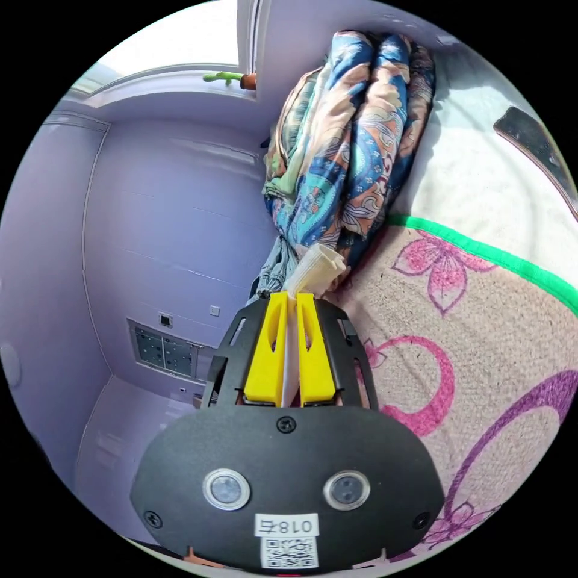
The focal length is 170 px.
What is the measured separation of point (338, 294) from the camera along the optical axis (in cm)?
28.7

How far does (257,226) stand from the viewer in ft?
3.900

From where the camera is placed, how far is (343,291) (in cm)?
27.4

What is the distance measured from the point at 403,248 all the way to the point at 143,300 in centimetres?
192.6

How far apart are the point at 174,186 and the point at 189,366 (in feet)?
6.315

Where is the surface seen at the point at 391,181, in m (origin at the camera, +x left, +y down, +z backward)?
(-0.136, -0.154, -0.177)

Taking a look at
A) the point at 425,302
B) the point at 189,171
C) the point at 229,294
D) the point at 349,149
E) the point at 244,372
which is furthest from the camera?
the point at 229,294

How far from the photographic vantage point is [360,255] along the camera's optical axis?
0.783 feet

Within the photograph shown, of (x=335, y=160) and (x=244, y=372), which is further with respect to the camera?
(x=335, y=160)

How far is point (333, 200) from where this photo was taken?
0.190 m

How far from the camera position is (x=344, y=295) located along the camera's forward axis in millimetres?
270

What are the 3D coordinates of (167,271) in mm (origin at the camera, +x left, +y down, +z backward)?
(1053, -195, -1223)

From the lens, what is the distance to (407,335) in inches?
5.73

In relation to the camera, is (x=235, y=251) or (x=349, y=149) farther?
(x=235, y=251)

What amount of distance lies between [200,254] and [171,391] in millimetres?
2177

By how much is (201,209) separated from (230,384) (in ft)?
4.481

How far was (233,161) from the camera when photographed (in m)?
0.950

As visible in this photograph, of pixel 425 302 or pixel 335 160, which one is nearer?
pixel 425 302

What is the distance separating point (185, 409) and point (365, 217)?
318.3cm

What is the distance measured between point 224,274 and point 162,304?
727 millimetres

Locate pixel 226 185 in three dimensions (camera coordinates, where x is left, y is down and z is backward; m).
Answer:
(0.466, -0.784, -1.022)

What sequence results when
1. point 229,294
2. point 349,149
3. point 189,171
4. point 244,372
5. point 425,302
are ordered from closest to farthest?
point 244,372, point 425,302, point 349,149, point 189,171, point 229,294

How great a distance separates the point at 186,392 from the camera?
76.85 inches
